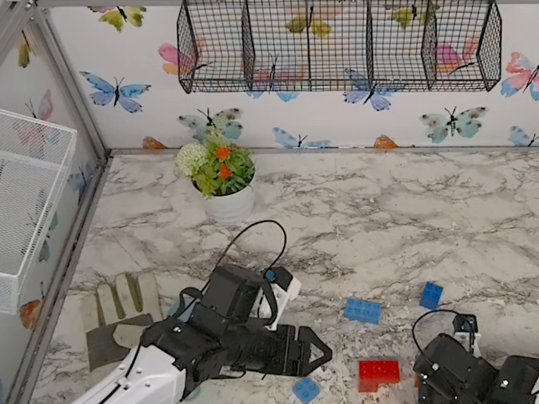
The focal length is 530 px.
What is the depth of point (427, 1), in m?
0.942
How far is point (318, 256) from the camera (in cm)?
104.8
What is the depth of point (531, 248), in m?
1.067
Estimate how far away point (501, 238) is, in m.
1.084
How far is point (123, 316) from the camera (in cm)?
95.5
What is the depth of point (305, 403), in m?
0.869
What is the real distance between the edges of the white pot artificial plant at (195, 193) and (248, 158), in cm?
11.5
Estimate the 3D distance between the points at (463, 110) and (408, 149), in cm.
15.4
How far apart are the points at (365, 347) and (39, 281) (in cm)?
64.9
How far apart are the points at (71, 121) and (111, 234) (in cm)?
27.5
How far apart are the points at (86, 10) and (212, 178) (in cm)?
39.3
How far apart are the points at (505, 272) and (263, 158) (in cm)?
58.7
